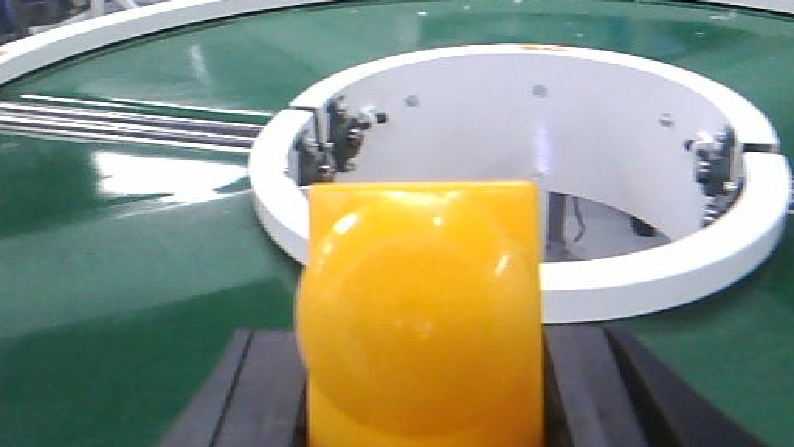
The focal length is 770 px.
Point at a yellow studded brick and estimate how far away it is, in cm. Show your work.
Location: (421, 297)
Opposite edges: (306, 379), (543, 379)
Size in the image = 543 − 306 = 237 px
Physical size ≈ 3.1 cm
Distance = focal length × physical size / size in the image = 770 × 3.1 / 237 = 10.1 cm
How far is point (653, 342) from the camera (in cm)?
59.5
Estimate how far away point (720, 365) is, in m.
0.59
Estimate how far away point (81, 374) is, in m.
0.59
